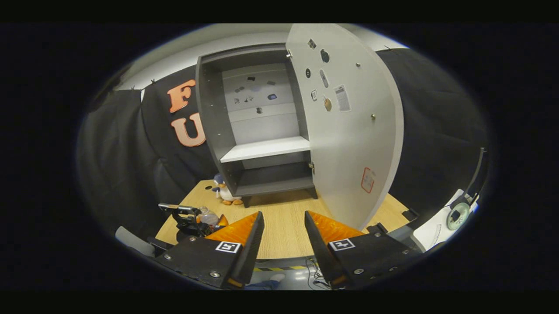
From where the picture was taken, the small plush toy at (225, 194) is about 25.9 inches away.
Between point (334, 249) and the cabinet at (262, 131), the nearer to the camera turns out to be point (334, 249).
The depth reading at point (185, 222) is 11.3 inches.
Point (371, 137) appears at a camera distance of 6.4 inches.
